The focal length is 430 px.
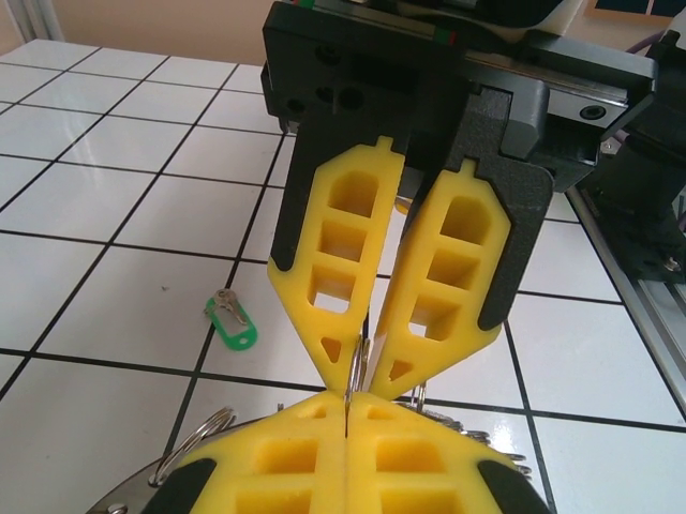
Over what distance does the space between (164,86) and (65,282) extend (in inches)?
13.29

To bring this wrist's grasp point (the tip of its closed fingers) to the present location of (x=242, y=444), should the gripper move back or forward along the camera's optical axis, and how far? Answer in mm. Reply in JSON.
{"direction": "back", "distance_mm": 25}

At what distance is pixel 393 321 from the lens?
0.330ft

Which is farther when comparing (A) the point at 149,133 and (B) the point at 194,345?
(A) the point at 149,133

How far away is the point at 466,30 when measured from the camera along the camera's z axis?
0.103 metres

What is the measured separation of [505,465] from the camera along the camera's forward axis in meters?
0.062

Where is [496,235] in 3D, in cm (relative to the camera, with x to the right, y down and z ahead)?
(3.6, -0.6, 9.8)

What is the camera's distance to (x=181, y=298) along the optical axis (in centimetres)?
29.2

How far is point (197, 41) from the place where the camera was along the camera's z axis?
0.641 meters

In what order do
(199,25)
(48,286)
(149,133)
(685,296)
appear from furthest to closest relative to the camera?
1. (199,25)
2. (149,133)
3. (685,296)
4. (48,286)

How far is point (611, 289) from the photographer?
1.103ft

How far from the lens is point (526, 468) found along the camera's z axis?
22.8cm

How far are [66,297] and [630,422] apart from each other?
14.54 inches

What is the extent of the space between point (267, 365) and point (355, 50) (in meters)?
0.204

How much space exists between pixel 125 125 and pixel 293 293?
44.3 cm

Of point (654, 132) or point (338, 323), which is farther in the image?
point (654, 132)

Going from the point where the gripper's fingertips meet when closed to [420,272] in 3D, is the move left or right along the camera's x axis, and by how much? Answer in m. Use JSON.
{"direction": "right", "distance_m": 0.017}

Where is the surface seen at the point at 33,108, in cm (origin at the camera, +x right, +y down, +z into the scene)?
(-33.9, -16.6, 46.3)

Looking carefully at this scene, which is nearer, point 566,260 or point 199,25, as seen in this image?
point 566,260

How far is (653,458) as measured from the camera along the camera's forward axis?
23.9 cm

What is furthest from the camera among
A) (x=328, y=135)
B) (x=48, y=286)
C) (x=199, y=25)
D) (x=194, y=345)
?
(x=199, y=25)

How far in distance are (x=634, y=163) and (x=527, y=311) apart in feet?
0.603

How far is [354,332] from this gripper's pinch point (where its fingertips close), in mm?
18

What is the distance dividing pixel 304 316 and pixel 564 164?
0.087 meters

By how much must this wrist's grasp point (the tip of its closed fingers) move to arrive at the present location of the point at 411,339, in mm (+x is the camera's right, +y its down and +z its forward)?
(15, -15, 7)

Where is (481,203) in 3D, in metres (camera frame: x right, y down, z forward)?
(0.032, -0.013, 0.098)

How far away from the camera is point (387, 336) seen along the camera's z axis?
3.97 inches
